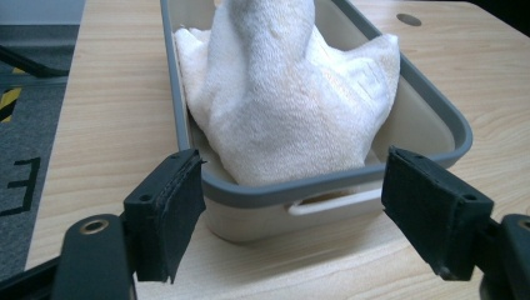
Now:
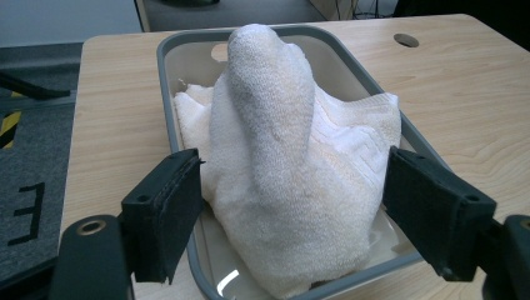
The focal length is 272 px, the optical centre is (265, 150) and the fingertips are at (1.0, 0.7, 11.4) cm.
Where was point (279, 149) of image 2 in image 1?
[276, 45]
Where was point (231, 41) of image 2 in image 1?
out of view
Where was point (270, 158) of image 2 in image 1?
[267, 53]
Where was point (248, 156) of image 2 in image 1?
[244, 70]
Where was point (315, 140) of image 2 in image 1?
[313, 62]
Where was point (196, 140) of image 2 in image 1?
[194, 67]
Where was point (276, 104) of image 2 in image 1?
[275, 4]
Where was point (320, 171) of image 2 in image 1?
[316, 76]
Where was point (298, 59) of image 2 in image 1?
out of view
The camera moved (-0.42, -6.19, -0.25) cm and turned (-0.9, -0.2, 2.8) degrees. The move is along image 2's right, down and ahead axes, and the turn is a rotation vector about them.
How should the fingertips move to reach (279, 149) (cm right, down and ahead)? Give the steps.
In image 1: (276, 45)
Lens distortion: small
With the camera's turn undone = (276, 45) rotated by (0.9, 0.2, -2.8) degrees = (272, 40)
Shift in y = 40 − 149 = -109 px
Pixels from centre = 40 − 150 = -110 px
Depth = (focal length × move down − pixels from centre × move ahead) / shift = (272 × (-6.19) − (-110) × (-0.25)) / (-109) = (-1683.68 − 27.5) / (-109) = -1711.18 / (-109) = 15.7 cm
Right of the camera = (x − centre x) × depth / focal length = (279 − 265) × 15.7 / 272 = 0.8 cm
Down from the camera = (y − centre y) × depth / focal length = (149 − 150) × 15.7 / 272 = -0.1 cm
From the fingertips = (right, down, depth) − fingertips = (0.8, -0.1, 15.7) − (1.0, 0.7, 11.4) = (-0.2, -0.8, 4.3) cm
Between the fingers? no
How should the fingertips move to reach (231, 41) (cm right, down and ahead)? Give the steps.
In image 1: out of view, so can't triangulate
Estimated depth ≈ 17.8 cm
Right of the camera = (x − centre x) × depth / focal length = (231 − 265) × 17.8 / 272 = -2.2 cm
Down from the camera = (y − centre y) × depth / focal length = (41 − 150) × 17.8 / 272 = -7.1 cm
From the fingertips = (right, down, depth) − fingertips = (-2.2, -7.1, 17.8) − (1.0, 0.7, 11.4) = (-3.2, -7.8, 6.4) cm
Between the fingers? no
